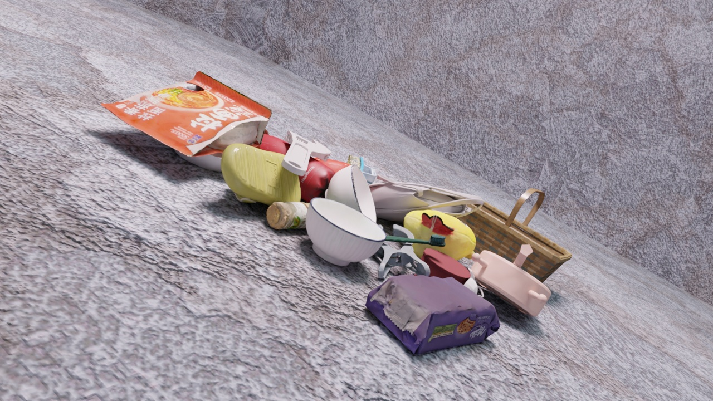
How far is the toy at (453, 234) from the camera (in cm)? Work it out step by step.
Edge pixels: (404, 227), (473, 232)
True span ~ 12.6 cm
Span in the image = sqrt((473 - 404)**2 + (232 - 227)**2) = 69 px
Focal length ~ 510 px
Distance from the camera = focal length * true span / span in the image = 510 * 12.6 / 69 = 93.1 cm
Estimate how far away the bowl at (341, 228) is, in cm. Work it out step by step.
Edge pixels: (308, 209), (381, 246)
True span ~ 11.6 cm
Span in the image = sqrt((381 - 308)**2 + (246 - 209)**2) = 82 px
Distance from the camera = focal length * true span / span in the image = 510 * 11.6 / 82 = 72.1 cm
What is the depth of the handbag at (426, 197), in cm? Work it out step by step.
Edge pixels: (369, 185), (481, 206)
True span ~ 22.4 cm
Span in the image = sqrt((481 - 369)**2 + (206 - 185)**2) = 114 px
Distance from the camera = focal length * true span / span in the image = 510 * 22.4 / 114 = 100.2 cm
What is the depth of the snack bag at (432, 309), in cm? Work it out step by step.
Edge pixels: (365, 303), (499, 327)
True span ~ 17.4 cm
Span in the image = sqrt((499 - 365)**2 + (327 - 303)**2) = 136 px
Distance from the camera = focal length * true span / span in the image = 510 * 17.4 / 136 = 65.2 cm
